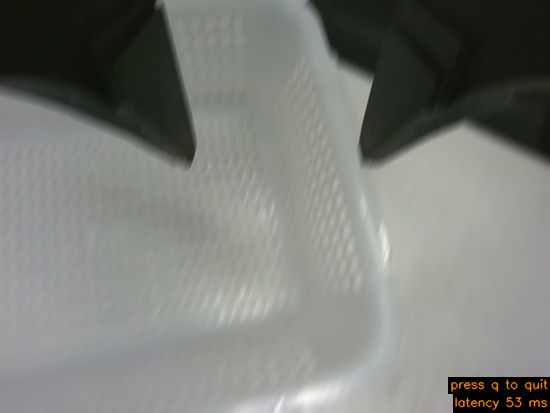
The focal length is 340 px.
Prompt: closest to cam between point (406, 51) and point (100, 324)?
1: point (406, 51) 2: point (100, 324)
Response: 1: point (406, 51)

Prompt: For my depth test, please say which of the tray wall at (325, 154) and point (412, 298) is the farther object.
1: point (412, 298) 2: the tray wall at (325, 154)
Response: 1: point (412, 298)

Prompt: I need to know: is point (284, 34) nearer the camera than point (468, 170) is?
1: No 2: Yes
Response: 2: Yes

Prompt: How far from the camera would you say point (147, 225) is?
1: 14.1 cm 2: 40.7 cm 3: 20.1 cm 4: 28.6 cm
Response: 4: 28.6 cm

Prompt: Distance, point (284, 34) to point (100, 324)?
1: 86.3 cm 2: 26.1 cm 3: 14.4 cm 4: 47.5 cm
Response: 2: 26.1 cm

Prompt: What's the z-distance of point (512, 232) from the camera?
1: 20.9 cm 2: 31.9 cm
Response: 2: 31.9 cm

